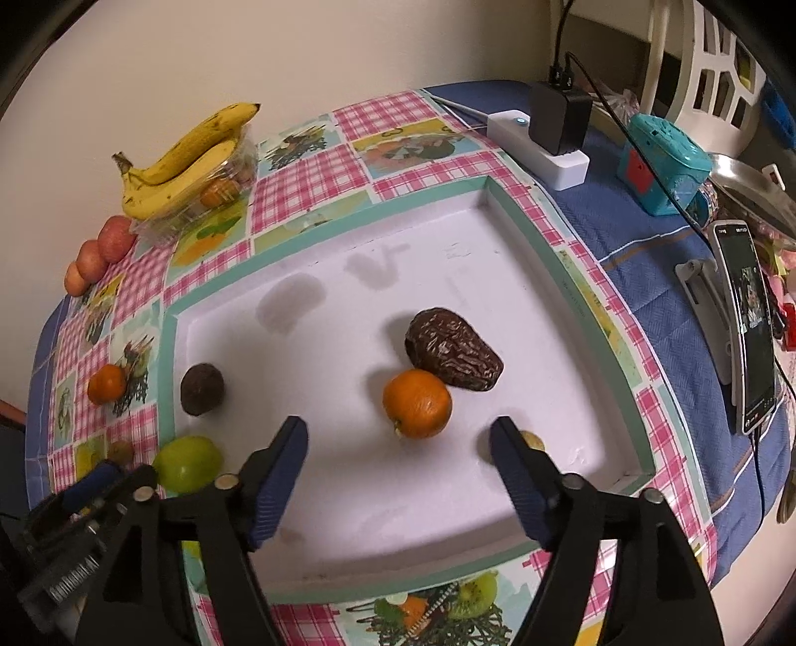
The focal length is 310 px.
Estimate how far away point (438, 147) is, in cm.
25.7
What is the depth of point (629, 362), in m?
0.158
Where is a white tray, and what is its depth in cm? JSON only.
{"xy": [305, 337], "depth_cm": 20.2}
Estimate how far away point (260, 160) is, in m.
0.337
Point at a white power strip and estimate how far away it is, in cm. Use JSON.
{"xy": [507, 128], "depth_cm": 23.5}
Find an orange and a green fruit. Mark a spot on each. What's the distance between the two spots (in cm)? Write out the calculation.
Orange: at (416, 400), depth ≈ 14.0 cm
Green fruit: at (186, 465), depth ≈ 14.6 cm
Difference across the image ≈ 14.8 cm
Depth difference = 14.6 − 14.0 = 0.6 cm
Straight-line distance = √(difference across the image² + depth difference²) = √(14.8² + 0.6²) = 14.8 cm
